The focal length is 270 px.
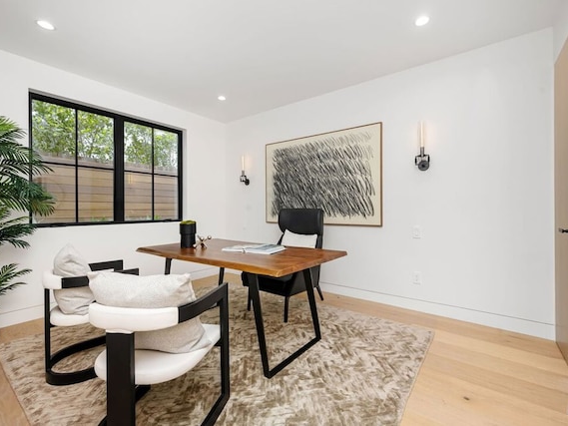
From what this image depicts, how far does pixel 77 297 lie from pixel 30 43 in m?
2.34

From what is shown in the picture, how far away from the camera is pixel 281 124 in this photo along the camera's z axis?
385cm

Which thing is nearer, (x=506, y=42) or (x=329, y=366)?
(x=329, y=366)

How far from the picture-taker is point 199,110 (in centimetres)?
408

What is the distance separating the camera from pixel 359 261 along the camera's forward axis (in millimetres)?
3140

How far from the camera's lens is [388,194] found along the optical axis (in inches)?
114

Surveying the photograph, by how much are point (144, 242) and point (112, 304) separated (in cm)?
283

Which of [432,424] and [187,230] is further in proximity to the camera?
[187,230]

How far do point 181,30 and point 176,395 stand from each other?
2611mm

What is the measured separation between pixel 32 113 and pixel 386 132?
12.1ft

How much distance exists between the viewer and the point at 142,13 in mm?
2072

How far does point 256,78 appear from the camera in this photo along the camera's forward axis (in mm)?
3043

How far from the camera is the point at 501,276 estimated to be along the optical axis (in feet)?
7.50

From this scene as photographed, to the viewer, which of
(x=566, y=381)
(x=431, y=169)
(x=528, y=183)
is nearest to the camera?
(x=566, y=381)

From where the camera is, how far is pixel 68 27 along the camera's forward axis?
226 centimetres

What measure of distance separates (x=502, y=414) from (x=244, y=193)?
370cm

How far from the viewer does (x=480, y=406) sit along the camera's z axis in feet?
4.63

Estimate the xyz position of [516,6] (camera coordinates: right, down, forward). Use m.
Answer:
(1.65, -1.47, 1.85)

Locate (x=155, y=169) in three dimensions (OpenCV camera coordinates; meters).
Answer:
(-1.79, -0.61, 3.91)

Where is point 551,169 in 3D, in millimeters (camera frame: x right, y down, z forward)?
(2134, -350, 2066)

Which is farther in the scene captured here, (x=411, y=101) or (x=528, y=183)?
(x=411, y=101)

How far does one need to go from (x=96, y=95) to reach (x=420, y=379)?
4111 millimetres

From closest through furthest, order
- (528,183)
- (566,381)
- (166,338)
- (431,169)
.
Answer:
(166,338), (566,381), (528,183), (431,169)
